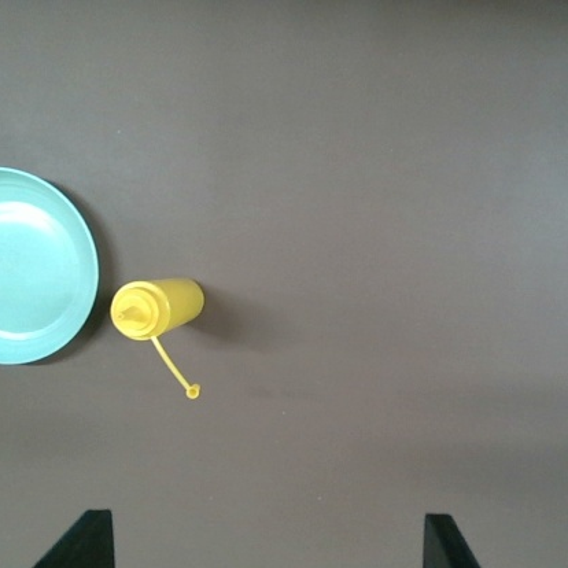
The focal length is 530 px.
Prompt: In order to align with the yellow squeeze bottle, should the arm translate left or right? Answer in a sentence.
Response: For the yellow squeeze bottle, it's left.

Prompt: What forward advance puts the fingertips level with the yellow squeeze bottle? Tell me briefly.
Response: Approx. 25.9cm.

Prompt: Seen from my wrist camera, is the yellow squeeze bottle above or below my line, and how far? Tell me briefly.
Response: About 4.8cm up.

